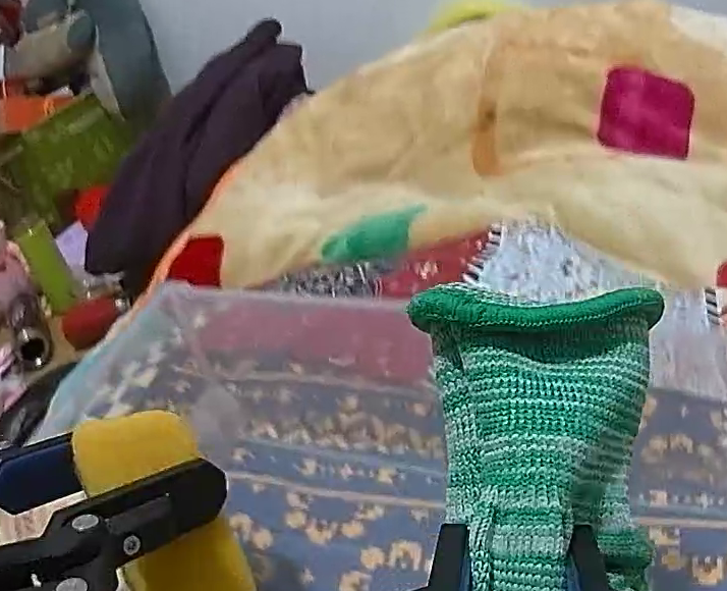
Question: Camera-to-green knit sock at (539, 431) range, in mm? Number only.
Answer: 108

